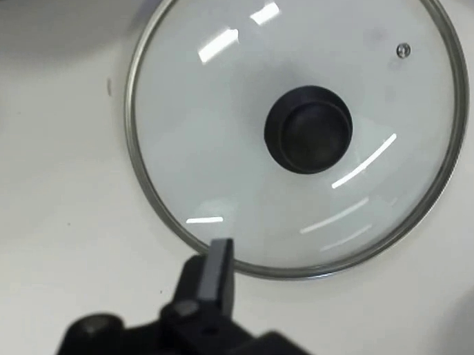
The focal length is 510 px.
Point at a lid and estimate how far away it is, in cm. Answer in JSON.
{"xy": [297, 78], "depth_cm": 35.4}
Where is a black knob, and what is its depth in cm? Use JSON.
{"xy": [310, 128], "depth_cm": 32.2}
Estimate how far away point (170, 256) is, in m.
0.389
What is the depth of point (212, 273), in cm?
13.4
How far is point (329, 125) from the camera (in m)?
0.324
